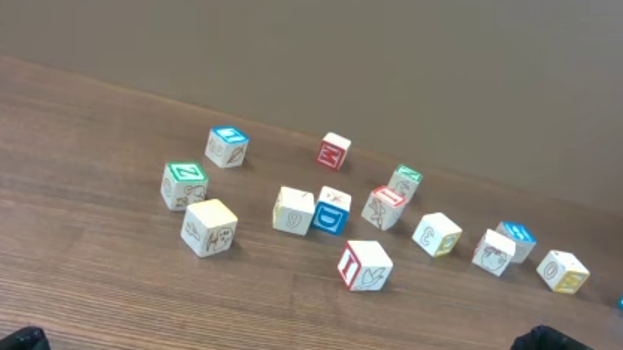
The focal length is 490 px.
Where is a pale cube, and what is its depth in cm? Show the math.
Location: (208, 231)
Endpoints: (201, 256), (215, 200)
Apparent size = √((215 - 201)² + (256 - 200)²) = 58 px
Physical size ≈ 4.5 cm
Distance = focal length · physical size / apparent size = 490 · 4.5 / 58 = 38.0 cm
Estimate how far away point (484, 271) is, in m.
0.484
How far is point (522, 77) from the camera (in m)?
0.619
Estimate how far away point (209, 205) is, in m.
0.382
